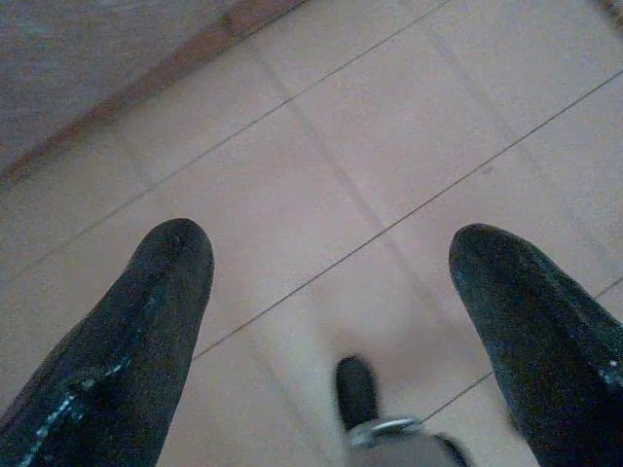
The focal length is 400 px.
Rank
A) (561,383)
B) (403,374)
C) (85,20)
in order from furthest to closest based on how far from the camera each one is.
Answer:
(403,374), (85,20), (561,383)

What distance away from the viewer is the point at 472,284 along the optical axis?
0.092 metres

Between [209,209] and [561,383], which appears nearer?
[561,383]

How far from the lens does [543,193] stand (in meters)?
0.674

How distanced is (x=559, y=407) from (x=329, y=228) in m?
0.626

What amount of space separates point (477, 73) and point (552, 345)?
0.758 meters

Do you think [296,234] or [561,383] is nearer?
[561,383]

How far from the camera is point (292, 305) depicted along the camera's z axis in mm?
676

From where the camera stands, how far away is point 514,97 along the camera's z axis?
0.701 metres

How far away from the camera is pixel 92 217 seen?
0.737m

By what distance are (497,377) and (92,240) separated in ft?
2.576

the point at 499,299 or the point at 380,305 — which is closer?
the point at 499,299

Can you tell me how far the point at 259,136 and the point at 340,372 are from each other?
43.1 centimetres

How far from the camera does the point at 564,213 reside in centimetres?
66.6

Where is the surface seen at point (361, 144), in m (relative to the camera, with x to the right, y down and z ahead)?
(0.083, -0.157, 0.706)

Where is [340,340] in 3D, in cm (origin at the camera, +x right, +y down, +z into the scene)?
(4.2, 17.9, 66.1)

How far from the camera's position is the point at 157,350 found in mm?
68

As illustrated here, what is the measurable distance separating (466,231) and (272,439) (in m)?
0.647

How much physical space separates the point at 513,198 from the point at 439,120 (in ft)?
0.613

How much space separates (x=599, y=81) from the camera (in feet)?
2.285

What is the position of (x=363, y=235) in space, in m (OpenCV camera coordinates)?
(0.084, 0.006, 0.683)

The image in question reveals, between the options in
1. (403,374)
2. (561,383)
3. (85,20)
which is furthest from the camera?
(403,374)

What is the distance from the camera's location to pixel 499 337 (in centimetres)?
8.1
